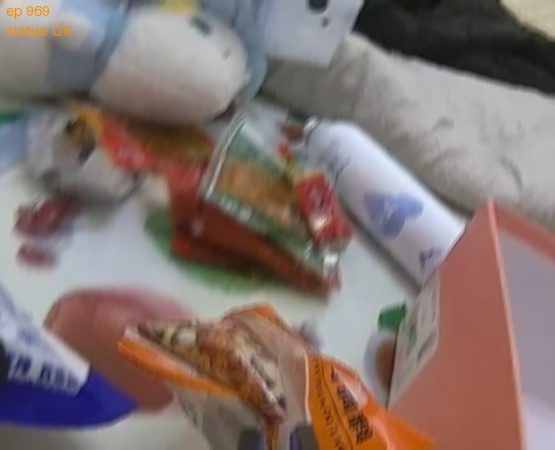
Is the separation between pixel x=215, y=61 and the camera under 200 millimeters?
No
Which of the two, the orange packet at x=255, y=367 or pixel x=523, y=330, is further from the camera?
pixel x=523, y=330
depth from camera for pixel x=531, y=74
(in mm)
809
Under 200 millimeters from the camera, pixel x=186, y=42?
No
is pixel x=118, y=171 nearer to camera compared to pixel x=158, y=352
No
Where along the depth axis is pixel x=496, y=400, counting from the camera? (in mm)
197
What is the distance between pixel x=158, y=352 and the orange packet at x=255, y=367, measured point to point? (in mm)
27
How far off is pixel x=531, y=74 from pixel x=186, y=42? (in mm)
602
